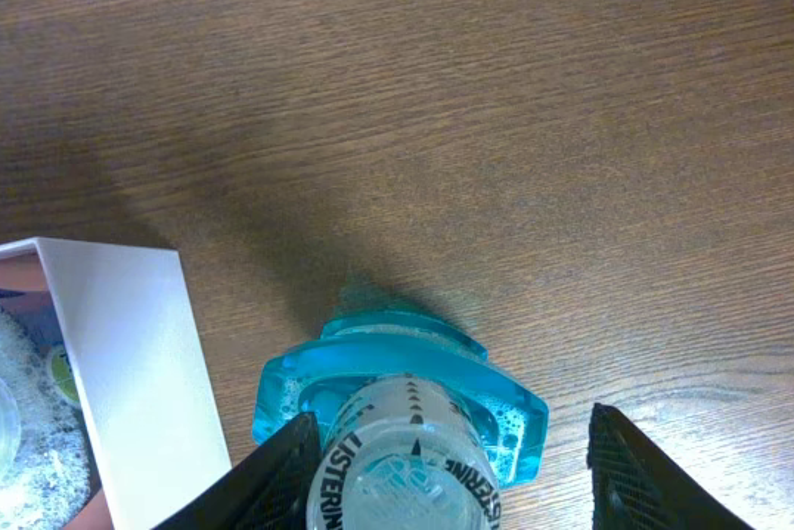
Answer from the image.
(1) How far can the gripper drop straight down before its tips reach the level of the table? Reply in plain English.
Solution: To bring its tips level with the table, the hand must descend 6.1 inches.
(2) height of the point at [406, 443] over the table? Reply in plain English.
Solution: Measured up from the table, the point at [406, 443] is at 6.8 inches.
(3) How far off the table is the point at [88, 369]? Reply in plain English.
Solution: Measured up from the table, the point at [88, 369] is at 3.4 inches.
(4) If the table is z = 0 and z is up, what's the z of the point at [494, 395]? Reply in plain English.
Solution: The point at [494, 395] is 5.2 inches above the table.
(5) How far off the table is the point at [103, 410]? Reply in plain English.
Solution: The point at [103, 410] is 3.3 inches above the table.
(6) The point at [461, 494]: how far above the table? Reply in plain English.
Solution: Relative to the table, the height of the point at [461, 494] is 6.9 inches.
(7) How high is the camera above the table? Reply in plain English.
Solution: The camera is 9.8 inches above the table.
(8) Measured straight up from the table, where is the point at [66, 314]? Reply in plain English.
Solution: Relative to the table, the height of the point at [66, 314] is 3.6 inches.
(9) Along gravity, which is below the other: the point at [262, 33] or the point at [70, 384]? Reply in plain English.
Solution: The one that's lower is the point at [262, 33].
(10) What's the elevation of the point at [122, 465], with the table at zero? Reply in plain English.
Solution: The point at [122, 465] is 3.3 inches above the table.
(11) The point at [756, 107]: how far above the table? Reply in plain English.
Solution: Measured up from the table, the point at [756, 107] is at 0.0 inches.
